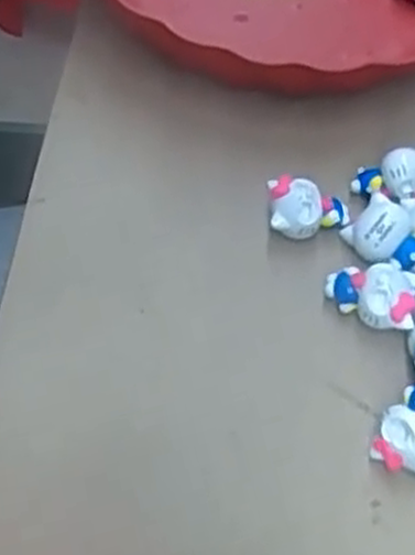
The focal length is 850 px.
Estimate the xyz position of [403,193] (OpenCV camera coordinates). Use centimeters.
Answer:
(8.4, -3.7, 37.2)

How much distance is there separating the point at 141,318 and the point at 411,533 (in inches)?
4.92

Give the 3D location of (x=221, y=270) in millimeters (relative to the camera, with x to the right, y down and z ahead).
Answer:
(6, -3, 363)

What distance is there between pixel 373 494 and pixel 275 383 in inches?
2.08

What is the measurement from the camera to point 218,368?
346 mm

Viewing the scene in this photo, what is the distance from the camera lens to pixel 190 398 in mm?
341

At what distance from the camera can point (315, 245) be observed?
1.213 ft

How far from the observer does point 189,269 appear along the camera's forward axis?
0.36 metres

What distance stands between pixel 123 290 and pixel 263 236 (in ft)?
0.21

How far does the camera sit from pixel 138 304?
0.35m

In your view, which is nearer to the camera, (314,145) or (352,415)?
(352,415)

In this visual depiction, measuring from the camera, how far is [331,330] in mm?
356

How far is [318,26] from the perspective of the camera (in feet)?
1.43

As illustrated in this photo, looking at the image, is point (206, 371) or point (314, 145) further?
point (314, 145)

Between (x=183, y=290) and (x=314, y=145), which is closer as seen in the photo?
(x=183, y=290)

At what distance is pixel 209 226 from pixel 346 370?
8.1cm

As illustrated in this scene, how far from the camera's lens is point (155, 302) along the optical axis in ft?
1.16

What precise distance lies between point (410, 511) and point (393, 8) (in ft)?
0.84

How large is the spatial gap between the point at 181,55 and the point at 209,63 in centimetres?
1.3

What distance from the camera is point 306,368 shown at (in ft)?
1.15

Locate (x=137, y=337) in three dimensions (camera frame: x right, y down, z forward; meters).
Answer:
(-0.029, 0.024, 0.347)
